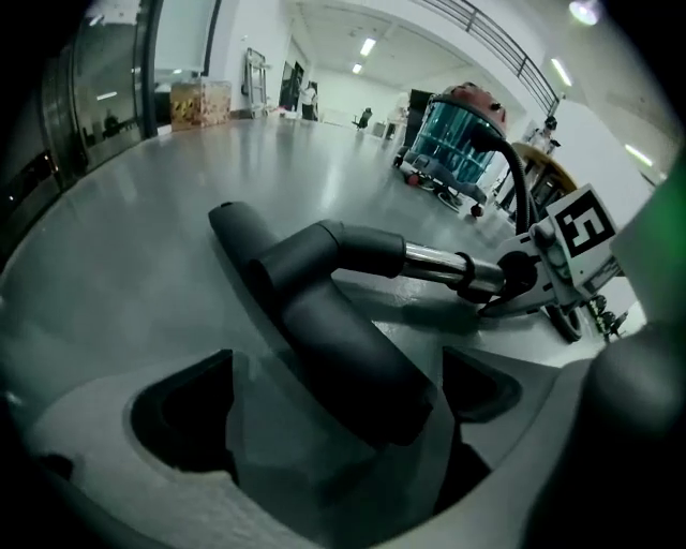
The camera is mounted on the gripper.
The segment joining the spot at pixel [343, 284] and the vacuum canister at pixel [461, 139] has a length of 0.619 metres.
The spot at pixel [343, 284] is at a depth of 0.178 metres.
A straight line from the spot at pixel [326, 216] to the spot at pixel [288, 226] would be 0.067 metres long.
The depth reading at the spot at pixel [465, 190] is 0.468 metres.
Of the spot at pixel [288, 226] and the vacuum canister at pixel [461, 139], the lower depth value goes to the spot at pixel [288, 226].
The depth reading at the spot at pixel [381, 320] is 0.160 metres.
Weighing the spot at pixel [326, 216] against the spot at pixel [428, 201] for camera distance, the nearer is the spot at pixel [326, 216].
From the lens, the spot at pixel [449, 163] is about 0.429 metres away.
